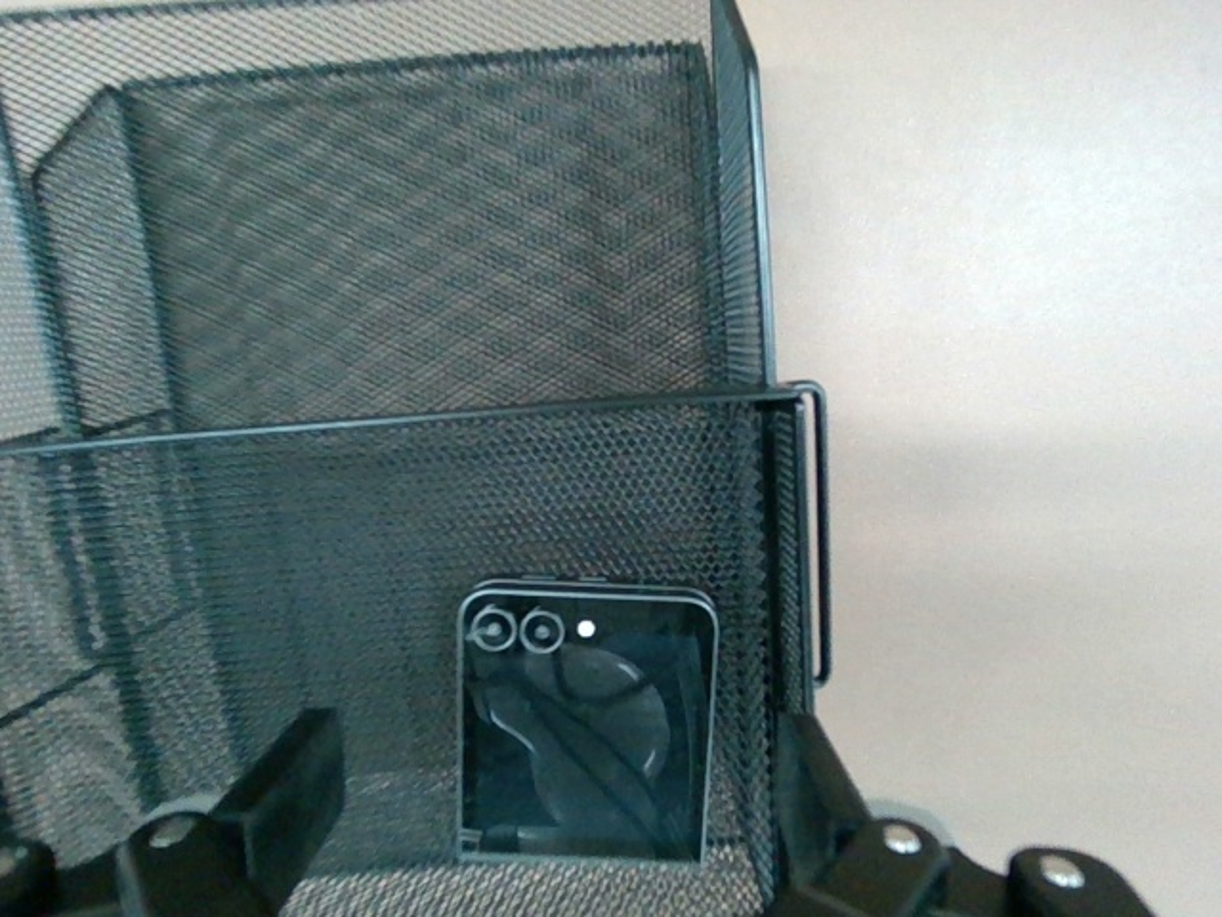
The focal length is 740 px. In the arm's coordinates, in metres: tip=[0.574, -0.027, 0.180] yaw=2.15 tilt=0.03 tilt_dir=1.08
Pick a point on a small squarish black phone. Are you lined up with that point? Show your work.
Small squarish black phone: at (583, 725)
Going straight down, the gripper lands at: (573, 657)
Error right in the image: about 0.003 m
Error up in the image: about -0.020 m
Image right, in the arm's axes = (cos(yaw), sin(yaw)) = (cos(2.15), sin(2.15)) = (-0.547, 0.837)
Image up, in the arm's axes = (-sin(yaw), cos(yaw)) = (-0.837, -0.547)
Move = error right * image right + error up * image up = 0.003 * (-0.547, 0.837) + (-0.020) * (-0.837, -0.547) = (0.015, 0.013) m
Goal = tip + move = (0.574, -0.027) + (0.015, 0.013) = (0.589, -0.014) m
Distance to move = sqrt(0.015^2 + 0.013^2) = 0.01985 m
Lined up (within 0.02 m)? 0.01985 < 0.02, so yes
